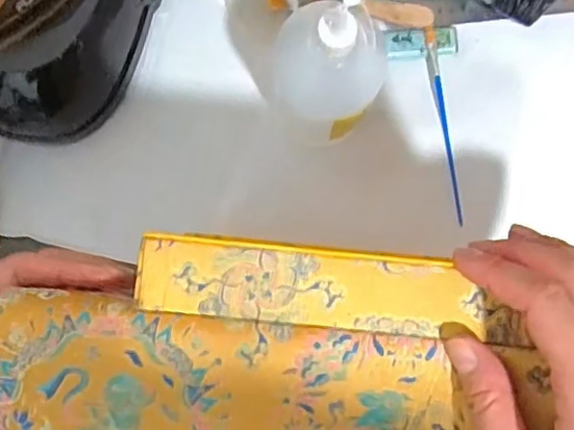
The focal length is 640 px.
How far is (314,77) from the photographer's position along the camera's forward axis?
40.9 centimetres

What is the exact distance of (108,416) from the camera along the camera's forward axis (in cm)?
27.2

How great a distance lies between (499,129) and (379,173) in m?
0.107

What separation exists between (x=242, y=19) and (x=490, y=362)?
15.08 inches

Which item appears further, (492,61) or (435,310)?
(492,61)

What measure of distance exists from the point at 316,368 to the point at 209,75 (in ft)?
1.105

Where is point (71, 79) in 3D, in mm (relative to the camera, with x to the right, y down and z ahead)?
(-169, -106, 505)

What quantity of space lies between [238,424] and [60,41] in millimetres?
314

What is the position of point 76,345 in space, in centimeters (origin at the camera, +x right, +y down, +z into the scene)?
(-8.9, 5.5, 27.1)

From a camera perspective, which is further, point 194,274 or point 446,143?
point 446,143

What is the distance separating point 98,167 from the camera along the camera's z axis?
1.748 ft

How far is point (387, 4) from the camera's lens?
1.779 feet

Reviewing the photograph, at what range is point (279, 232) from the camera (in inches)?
21.91

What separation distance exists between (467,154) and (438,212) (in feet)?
0.178

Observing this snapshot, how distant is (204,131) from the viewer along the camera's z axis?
0.548 meters

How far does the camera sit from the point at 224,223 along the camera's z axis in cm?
55.2

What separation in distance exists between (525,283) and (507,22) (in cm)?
36.7

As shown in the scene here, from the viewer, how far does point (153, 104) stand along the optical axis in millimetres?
540

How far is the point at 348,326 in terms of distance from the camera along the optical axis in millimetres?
278

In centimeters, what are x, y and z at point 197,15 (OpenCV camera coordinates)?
(-7.6, -16.9, 54.4)

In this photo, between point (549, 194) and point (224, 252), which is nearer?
point (224, 252)
